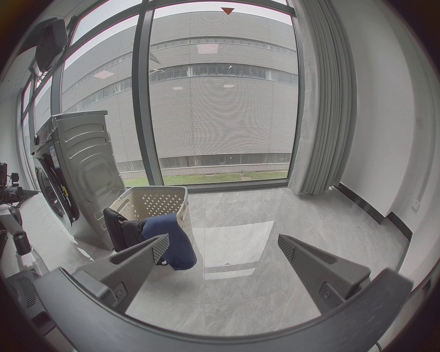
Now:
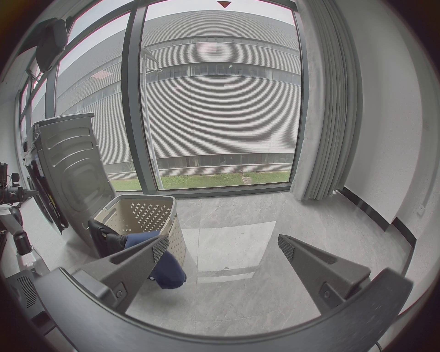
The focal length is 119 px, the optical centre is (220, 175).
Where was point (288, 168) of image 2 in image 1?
[286, 168]
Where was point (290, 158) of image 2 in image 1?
[288, 158]
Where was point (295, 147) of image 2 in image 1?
[292, 146]
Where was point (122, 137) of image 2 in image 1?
[131, 135]
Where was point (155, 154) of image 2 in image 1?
[161, 151]
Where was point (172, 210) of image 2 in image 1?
[185, 197]
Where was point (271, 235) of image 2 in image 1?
[271, 225]
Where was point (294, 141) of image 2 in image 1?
[291, 141]
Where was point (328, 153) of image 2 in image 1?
[323, 150]
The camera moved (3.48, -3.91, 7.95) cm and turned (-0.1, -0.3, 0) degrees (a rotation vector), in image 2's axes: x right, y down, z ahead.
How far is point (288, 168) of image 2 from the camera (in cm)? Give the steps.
Match in image 1: (286, 168)
Lens distortion: too large to triangulate
Depth by eye ~ 116.8 cm
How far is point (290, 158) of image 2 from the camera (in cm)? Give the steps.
Match in image 1: (288, 158)
Lens distortion: too large to triangulate
Depth by eye ~ 111.8 cm
